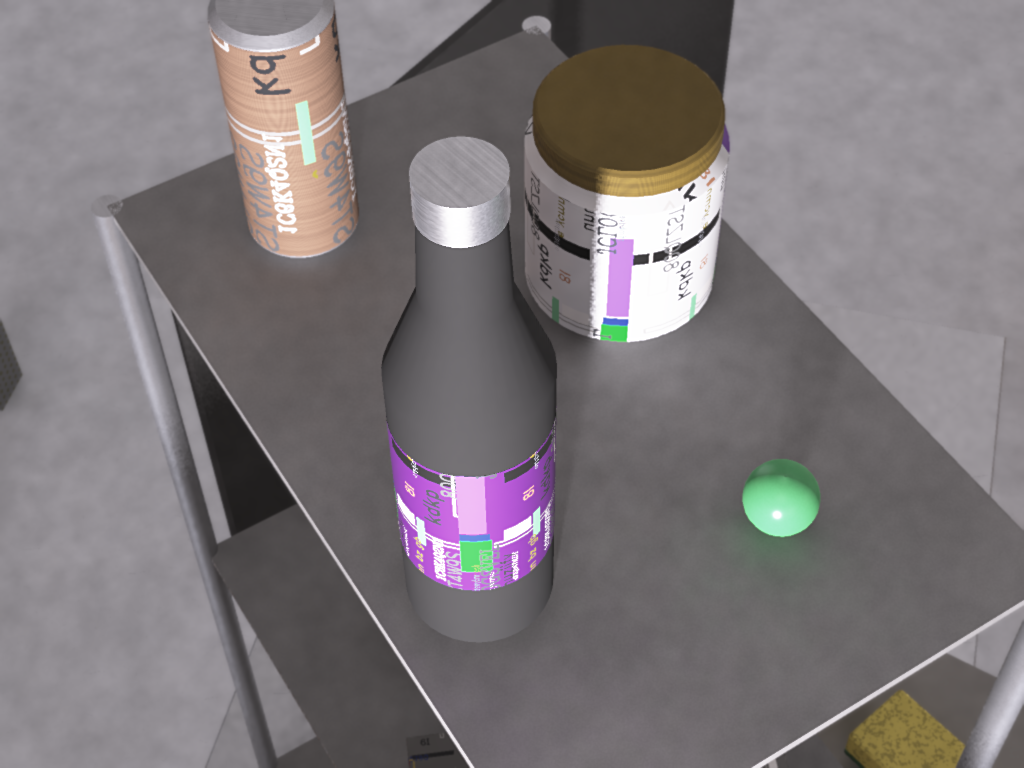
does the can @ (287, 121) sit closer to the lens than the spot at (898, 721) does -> Yes
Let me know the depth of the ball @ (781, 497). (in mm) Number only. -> 669
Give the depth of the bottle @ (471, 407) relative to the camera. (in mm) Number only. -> 547
